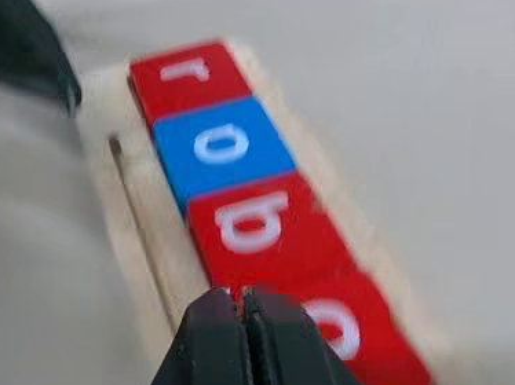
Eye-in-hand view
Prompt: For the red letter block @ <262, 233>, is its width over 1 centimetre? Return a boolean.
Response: True

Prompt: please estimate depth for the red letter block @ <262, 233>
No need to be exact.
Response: Roughly 13 centimetres

